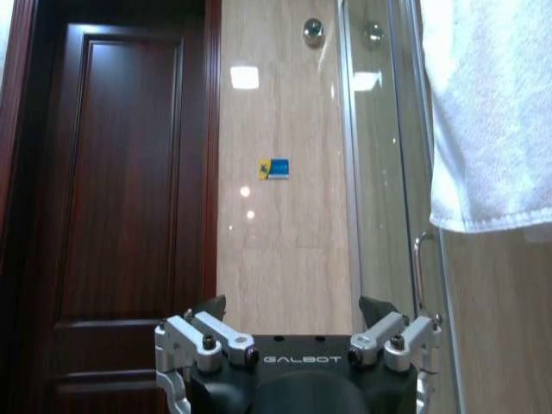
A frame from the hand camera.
The camera sees the spot at pixel 469,150 at a depth of 490 millimetres.
The spot at pixel 78,72 appears at a camera distance of 1229 millimetres.
Seen from the camera, the spot at pixel 419,253 lies at a depth of 664 millimetres.
Between the spot at pixel 90,294 and the spot at pixel 191,51, the one that lies farther from the camera is the spot at pixel 191,51.
The spot at pixel 112,95 is at a depth of 1220 millimetres.
The camera sees the spot at pixel 40,264 at a depth of 1067 millimetres.
